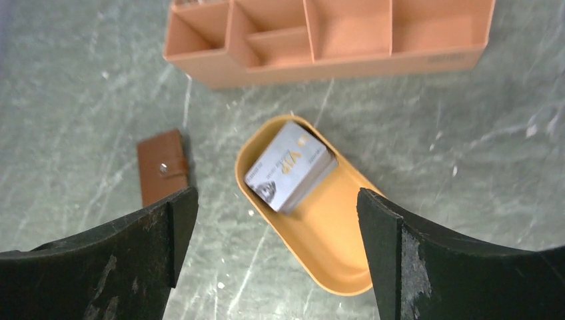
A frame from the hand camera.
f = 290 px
Relative to the camera, the surface at (521, 58) sits at a depth of 285 millimeters.
Along the camera's viewing axis, the surface at (168, 33) is 330 millimeters out.
Comparing the surface at (433, 81) and the surface at (187, 159), the more distant object is the surface at (187, 159).
The distance separating the surface at (521, 58) and the surface at (433, 81) is roughly 82 millimeters.
The distance of the surface at (168, 33) from the surface at (187, 159) is about 160 millimeters.
The depth of the surface at (82, 253) is 69 millimeters.
The z-distance from the camera to the surface at (265, 21) is 332 millimeters.
Taking depth into account, the surface at (426, 182) and the surface at (82, 253) are 295 millimeters apart.
